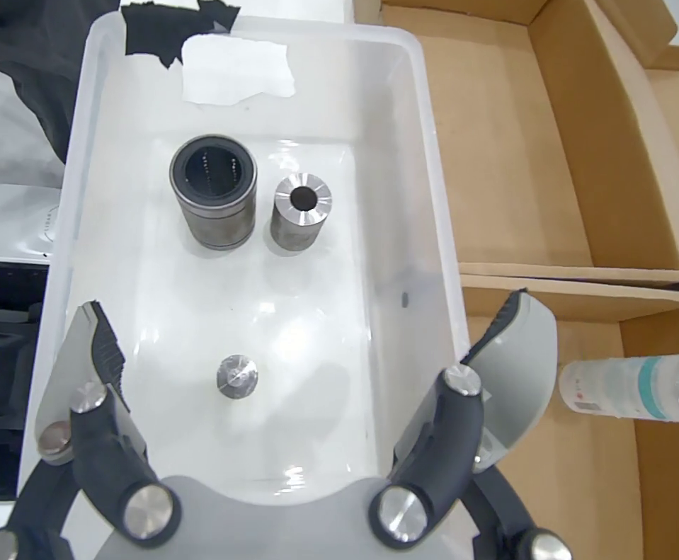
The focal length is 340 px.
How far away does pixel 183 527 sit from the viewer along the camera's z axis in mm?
52

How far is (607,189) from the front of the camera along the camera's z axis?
31.4cm

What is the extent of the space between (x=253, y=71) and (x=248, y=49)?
0.053ft

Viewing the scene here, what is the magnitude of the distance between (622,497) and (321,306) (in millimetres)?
287

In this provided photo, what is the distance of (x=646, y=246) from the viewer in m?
0.28

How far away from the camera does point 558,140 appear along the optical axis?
0.35 metres

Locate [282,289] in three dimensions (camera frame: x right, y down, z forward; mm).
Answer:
(-45, 8, 256)

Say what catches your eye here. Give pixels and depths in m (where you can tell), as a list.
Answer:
- clear bin (66, 202)
- small metal plug (235, 375): 0.183 m

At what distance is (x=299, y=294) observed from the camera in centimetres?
25.9

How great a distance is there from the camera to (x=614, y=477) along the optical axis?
280mm

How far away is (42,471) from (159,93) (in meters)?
0.24

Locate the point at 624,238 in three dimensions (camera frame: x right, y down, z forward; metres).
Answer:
(0.237, -0.034, 0.299)

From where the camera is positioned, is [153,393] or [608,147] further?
[608,147]

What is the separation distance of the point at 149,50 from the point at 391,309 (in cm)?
22.9

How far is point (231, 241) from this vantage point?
0.24 m

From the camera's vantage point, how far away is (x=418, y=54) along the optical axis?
0.21m

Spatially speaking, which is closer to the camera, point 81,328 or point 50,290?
point 81,328

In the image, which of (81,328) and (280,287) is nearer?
(81,328)
